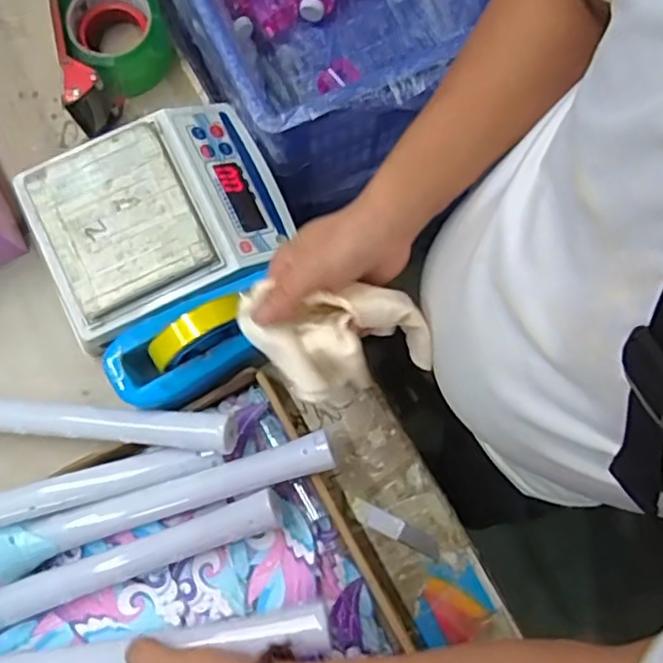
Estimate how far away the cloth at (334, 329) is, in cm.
45.6
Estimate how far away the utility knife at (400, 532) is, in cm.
59.4
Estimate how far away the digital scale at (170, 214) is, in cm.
59.0
